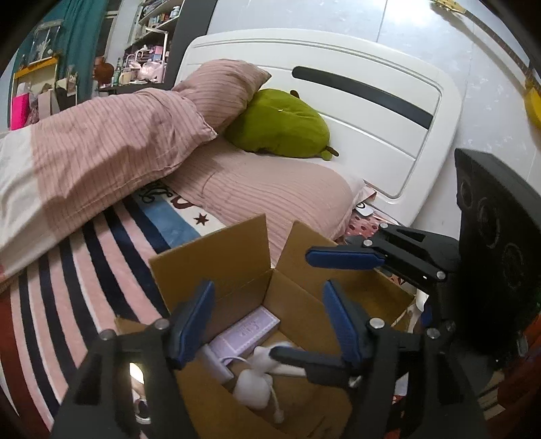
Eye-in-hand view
Operator: What's the depth to the ribbed pink pillow located at 230,88? Give it in centimeters. A rough figure will do.
Robot: 45
Operator: Answer this for the image: the glossy white headboard located at 372,111 closer to the camera than the open cardboard box located at 236,263?
Robot: no
Operator: does the camera sit more than 30 cm from the spot at pixel 258,132
Robot: yes
Operator: From the viewpoint of this shot, is the soft green plush located at 280,125 under 26 cm away?
Robot: no
Operator: If I'm looking through this camera, how far away is the spot at pixel 273,56? Give it in centimeters. A rough figure will do.
Robot: 64
Operator: Compare the depth of the pale lilac carton located at 247,333 and the spot at pixel 313,91; which is closer to the camera?
Robot: pale lilac carton located at 247,333
